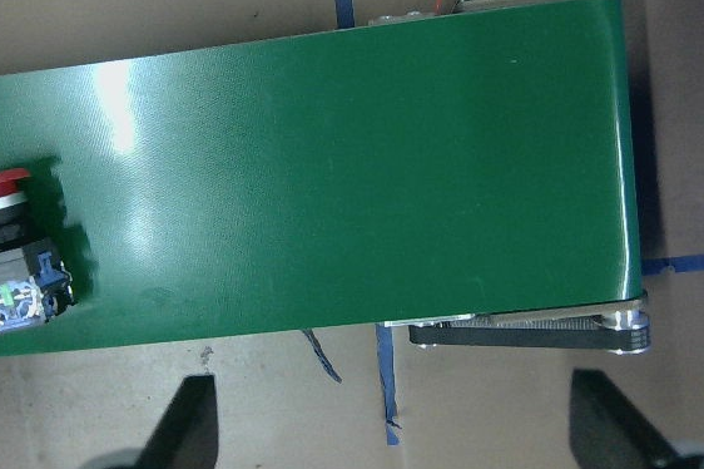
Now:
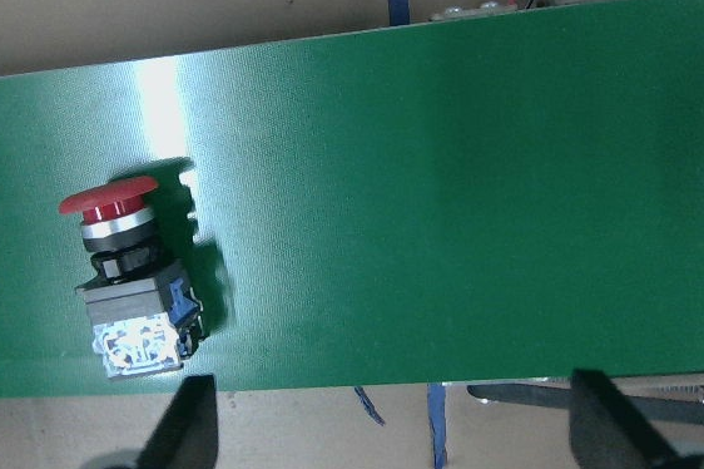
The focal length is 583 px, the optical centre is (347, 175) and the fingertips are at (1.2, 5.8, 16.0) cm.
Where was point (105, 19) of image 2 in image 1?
[92, 30]
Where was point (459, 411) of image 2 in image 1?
[405, 367]
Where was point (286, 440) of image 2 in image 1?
[254, 401]
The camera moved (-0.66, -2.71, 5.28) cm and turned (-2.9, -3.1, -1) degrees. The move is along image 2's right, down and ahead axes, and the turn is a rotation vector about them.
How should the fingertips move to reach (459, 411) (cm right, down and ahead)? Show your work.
In image 1: (405, 367)
Lens distortion: small
Without the rotation = (405, 367) rotated by (2.9, 3.1, 1) degrees = (433, 337)
Disparity in y = 337 - 411 = -74 px
Pixels from centre = 337 - 175 = 162 px
Depth = (focal length * move down - pixels from centre * move ahead) / disparity = (583 * (-2.71) - 162 * 5.28) / (-74) = (-1579.93 - 855.36) / (-74) = -2435.29 / (-74) = 32.9 cm
Right of the camera = (x - centre x) * depth / focal length = (459 - 347) * 32.9 / 583 = 6.3 cm
Down from the camera = (y - centre y) * depth / focal length = (411 - 175) * 32.9 / 583 = 13.3 cm
From the fingertips = (right, down, depth) - fingertips = (6.3, 13.3, 32.9) - (1.2, 5.8, 16.0) = (5.1, 7.5, 16.9) cm
Between the fingers? no
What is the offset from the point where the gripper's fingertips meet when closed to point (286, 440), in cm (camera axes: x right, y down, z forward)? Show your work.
In image 1: (254, 401)
Lens distortion: small
Without the rotation = (254, 401) rotated by (2.9, 3.1, 1) degrees = (284, 365)
Disparity in y = 365 - 440 = -75 px
Pixels from centre = 365 - 175 = 190 px
Depth = (focal length * move down - pixels from centre * move ahead) / disparity = (583 * (-2.71) - 190 * 5.28) / (-75) = (-1579.93 - 1003.2) / (-75) = -2583.13 / (-75) = 34.4 cm
Right of the camera = (x - centre x) * depth / focal length = (286 - 347) * 34.4 / 583 = -3.6 cm
Down from the camera = (y - centre y) * depth / focal length = (440 - 175) * 34.4 / 583 = 15.6 cm
From the fingertips = (right, down, depth) - fingertips = (-3.6, 15.6, 34.4) - (1.2, 5.8, 16.0) = (-4.8, 9.8, 18.4) cm
Between the fingers? no
